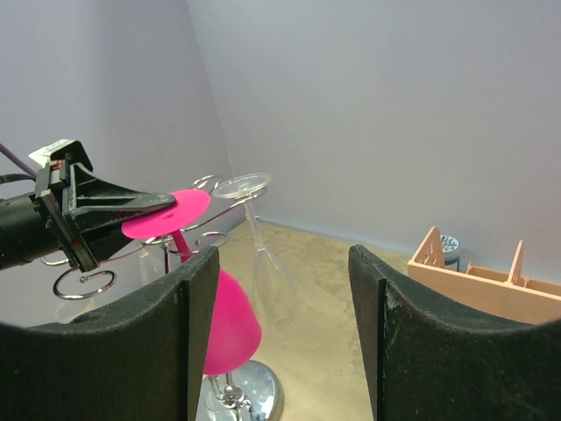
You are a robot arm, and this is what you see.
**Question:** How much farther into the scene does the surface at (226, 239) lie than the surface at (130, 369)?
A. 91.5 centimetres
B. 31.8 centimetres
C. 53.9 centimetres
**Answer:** A. 91.5 centimetres

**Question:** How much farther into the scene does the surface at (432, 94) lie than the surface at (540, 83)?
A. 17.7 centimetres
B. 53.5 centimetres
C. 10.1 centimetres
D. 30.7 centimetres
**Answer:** C. 10.1 centimetres

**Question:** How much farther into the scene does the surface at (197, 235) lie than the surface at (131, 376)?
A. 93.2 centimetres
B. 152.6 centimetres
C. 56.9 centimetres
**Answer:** A. 93.2 centimetres

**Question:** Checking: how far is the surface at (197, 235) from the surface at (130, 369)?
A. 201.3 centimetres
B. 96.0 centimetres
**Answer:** B. 96.0 centimetres

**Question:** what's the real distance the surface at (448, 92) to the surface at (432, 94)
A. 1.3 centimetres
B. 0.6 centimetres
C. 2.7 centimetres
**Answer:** C. 2.7 centimetres

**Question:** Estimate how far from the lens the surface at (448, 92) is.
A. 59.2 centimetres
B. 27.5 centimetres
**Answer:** A. 59.2 centimetres

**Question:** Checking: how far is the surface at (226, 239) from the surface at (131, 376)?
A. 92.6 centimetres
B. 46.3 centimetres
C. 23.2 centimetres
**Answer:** A. 92.6 centimetres

